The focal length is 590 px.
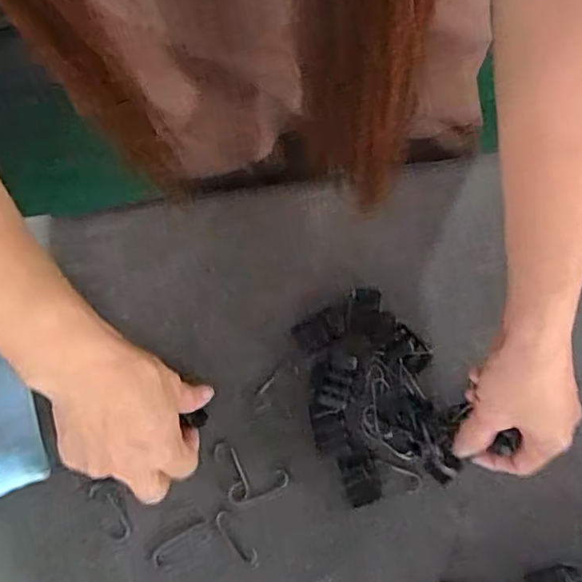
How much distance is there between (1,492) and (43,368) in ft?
0.468

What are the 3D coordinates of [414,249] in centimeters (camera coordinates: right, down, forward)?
(10.4, -3.5, 47.5)

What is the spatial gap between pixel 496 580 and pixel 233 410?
214 mm

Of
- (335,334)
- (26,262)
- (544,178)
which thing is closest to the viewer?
(544,178)

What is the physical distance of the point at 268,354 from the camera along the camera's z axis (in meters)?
0.463

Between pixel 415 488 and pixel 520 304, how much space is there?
17.3 cm

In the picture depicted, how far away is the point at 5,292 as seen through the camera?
1.073 ft

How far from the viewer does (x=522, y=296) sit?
31.0 centimetres

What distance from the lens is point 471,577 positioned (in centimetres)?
39.7

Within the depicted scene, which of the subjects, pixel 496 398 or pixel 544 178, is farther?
pixel 496 398

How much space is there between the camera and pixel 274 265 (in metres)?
0.482

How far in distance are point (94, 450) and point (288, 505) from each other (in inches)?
5.29

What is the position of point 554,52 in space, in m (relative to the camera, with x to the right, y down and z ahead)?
(0.123, -0.111, 0.249)

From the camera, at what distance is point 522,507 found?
0.407 m

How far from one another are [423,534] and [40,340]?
0.891ft

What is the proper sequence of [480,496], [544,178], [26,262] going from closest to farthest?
[544,178]
[26,262]
[480,496]

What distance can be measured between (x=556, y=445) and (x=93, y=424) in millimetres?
274

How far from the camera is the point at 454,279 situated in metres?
0.461

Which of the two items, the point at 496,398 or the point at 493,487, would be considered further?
the point at 493,487

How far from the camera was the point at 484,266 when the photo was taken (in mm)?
459

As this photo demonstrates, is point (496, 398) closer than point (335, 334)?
Yes

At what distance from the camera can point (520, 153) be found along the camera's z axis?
0.291 metres

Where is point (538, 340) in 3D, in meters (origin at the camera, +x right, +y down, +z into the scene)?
(0.135, 0.026, 0.306)
